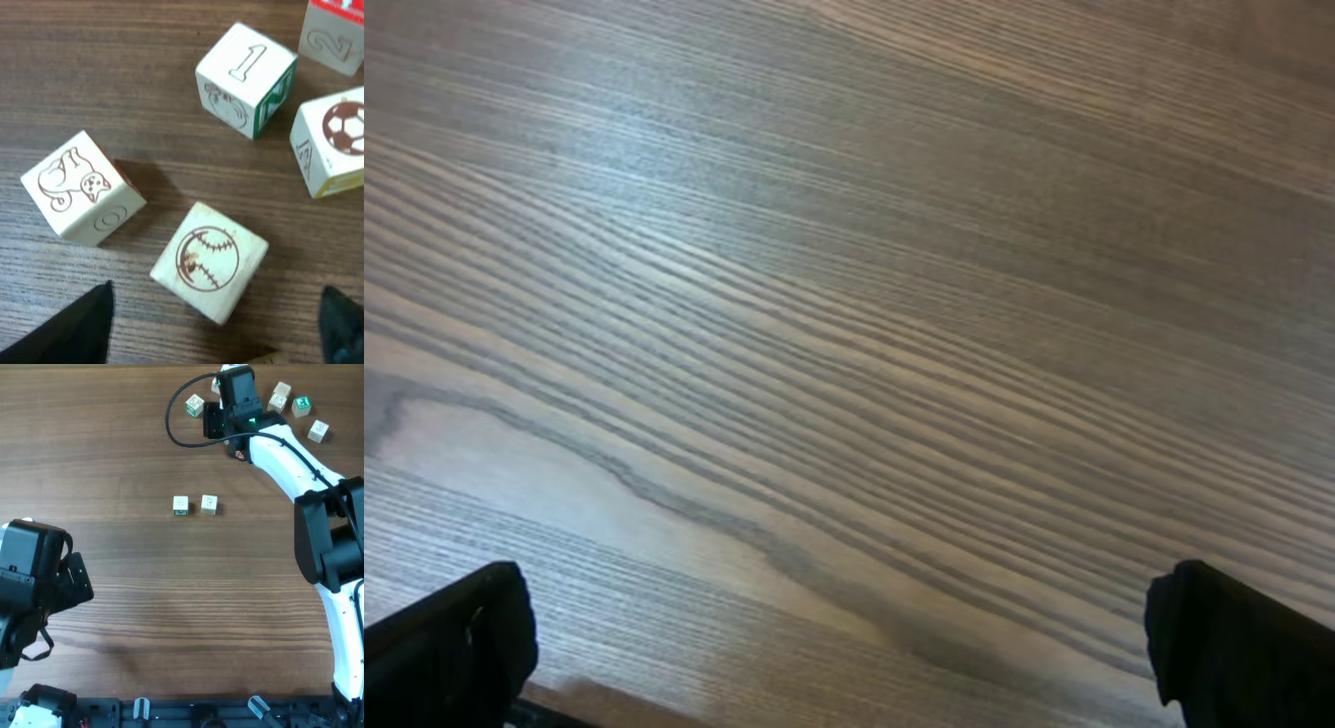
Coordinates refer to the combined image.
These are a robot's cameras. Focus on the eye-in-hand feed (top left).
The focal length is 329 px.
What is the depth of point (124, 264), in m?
0.142
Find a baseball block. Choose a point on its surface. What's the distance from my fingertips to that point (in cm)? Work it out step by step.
Where the fingertips would meet: pixel (215, 301), depth ≈ 9.5 cm
Baseball block: pixel (206, 260), depth ≈ 10.9 cm
Forward = object depth - fingertip depth = 10.9 - 9.5 = 1.4 cm
Right of the fingertips ≈ -0.3 cm
Down from the fingertips ≈ -0.8 cm
Straight-line distance = sqrt(forward^2 + right^2 + down^2) = sqrt(1.4^2 + (-0.3)^2 + (-0.8)^2) = 1.6 cm
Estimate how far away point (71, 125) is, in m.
0.167
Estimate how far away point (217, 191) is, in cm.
14.8
